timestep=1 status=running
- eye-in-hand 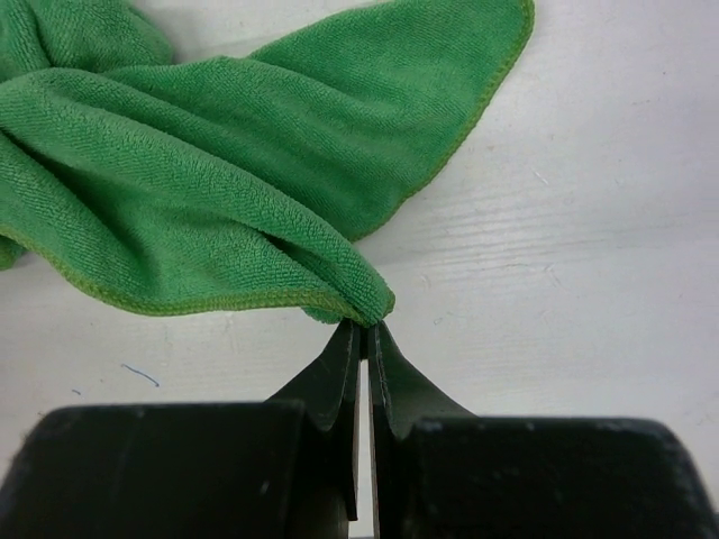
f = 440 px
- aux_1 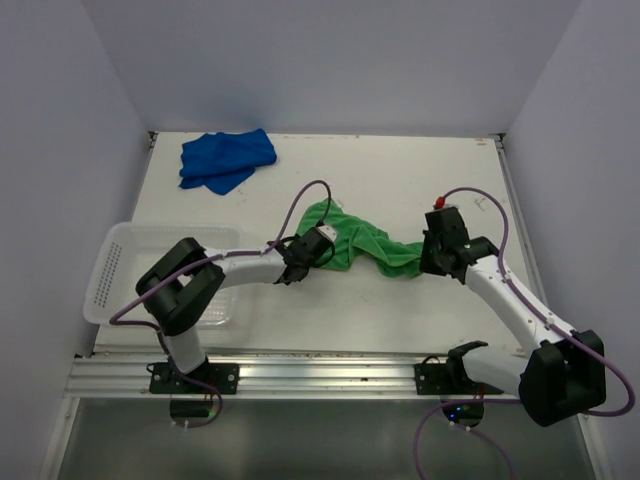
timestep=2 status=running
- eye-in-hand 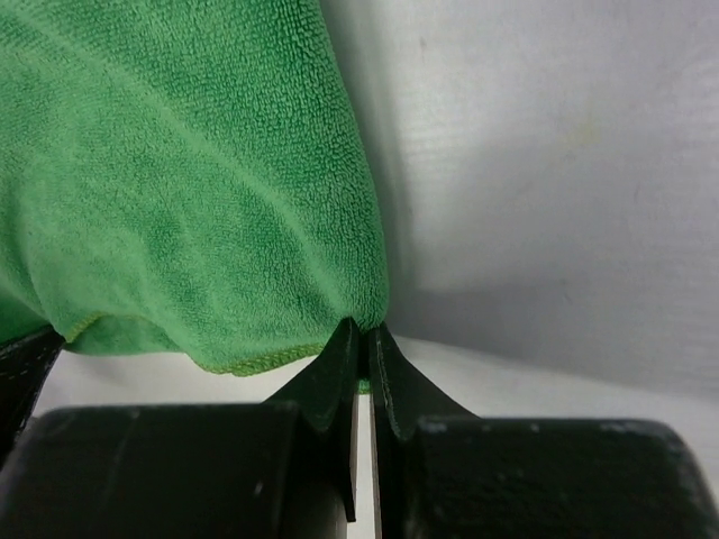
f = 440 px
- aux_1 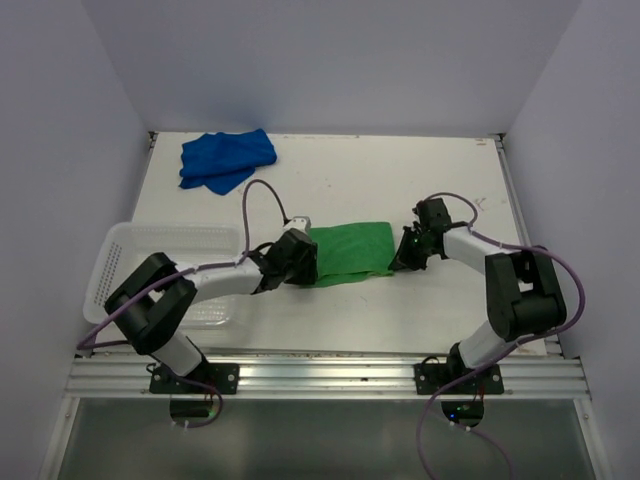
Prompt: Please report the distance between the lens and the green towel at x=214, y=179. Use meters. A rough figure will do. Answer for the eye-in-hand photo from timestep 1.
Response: The green towel at x=214, y=179 sits 0.14 m from the camera.

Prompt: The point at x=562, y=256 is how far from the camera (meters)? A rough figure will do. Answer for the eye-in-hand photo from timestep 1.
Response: The point at x=562, y=256 sits 0.22 m from the camera.

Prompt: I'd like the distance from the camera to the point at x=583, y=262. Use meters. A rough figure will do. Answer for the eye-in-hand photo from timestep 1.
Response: In camera coordinates, the point at x=583, y=262 has a depth of 0.22 m.

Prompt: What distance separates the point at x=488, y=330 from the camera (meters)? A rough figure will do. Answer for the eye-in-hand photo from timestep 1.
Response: Seen from the camera, the point at x=488, y=330 lies at a depth of 0.24 m.

